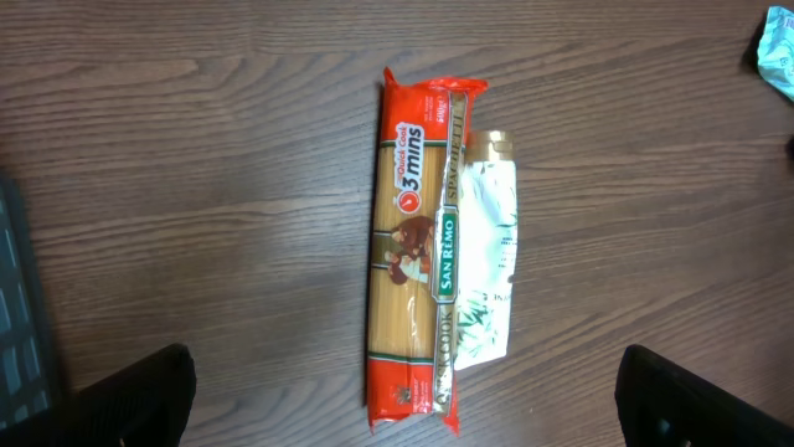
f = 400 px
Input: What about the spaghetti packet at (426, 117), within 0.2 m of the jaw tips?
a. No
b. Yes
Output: a
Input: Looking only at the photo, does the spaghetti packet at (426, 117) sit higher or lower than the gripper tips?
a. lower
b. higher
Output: b
